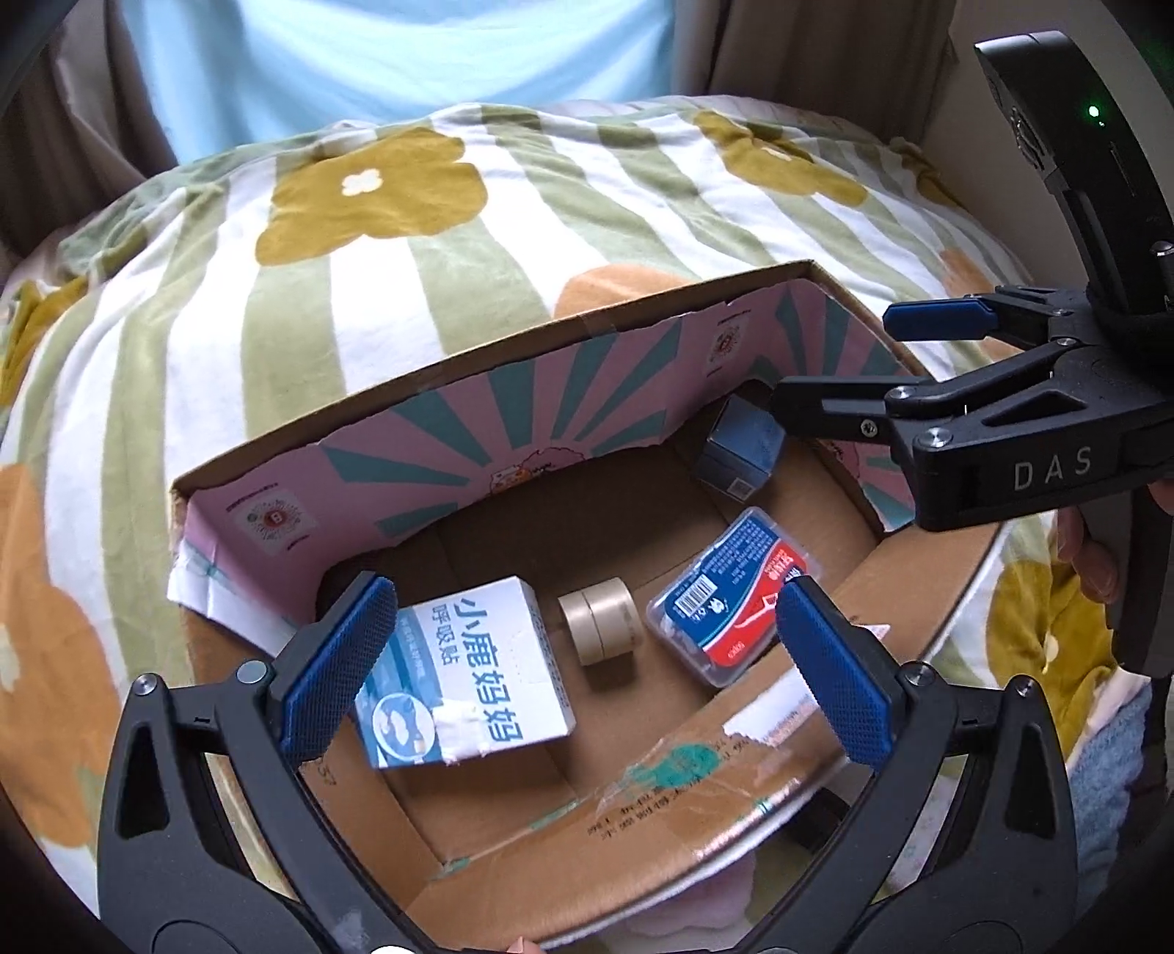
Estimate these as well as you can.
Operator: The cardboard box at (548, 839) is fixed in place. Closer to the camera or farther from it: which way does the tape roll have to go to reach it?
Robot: closer
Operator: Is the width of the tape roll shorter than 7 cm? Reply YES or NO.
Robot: YES
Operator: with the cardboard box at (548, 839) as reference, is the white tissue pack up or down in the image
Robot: up
